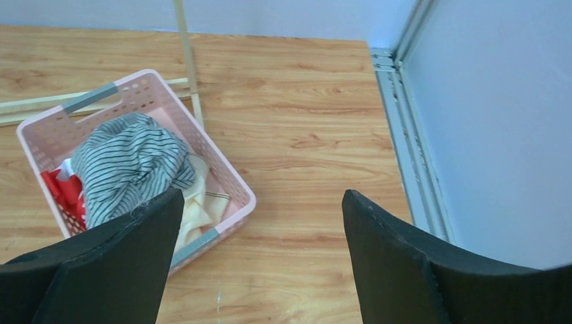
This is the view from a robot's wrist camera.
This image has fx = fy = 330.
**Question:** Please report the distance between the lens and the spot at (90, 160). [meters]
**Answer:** 0.369 meters

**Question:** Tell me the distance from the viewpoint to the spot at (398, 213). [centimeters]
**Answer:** 53.3 centimeters

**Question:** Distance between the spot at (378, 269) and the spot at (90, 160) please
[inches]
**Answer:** 14.5 inches

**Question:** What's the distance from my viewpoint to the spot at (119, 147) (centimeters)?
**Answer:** 38.8 centimeters

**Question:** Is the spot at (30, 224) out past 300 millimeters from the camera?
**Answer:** yep

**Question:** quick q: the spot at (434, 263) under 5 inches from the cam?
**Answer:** yep

